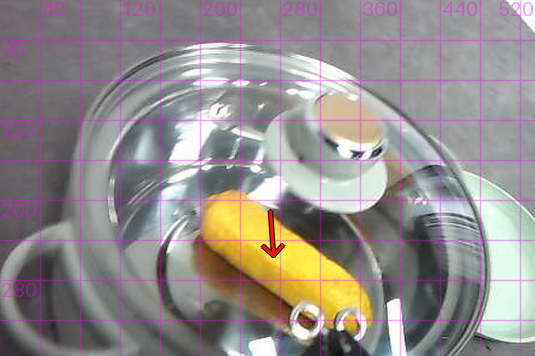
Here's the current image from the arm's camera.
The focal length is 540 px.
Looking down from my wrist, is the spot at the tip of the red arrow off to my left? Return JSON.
{"answer": true}
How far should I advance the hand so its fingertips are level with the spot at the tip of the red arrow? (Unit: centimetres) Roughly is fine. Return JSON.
{"answer_cm": 20}
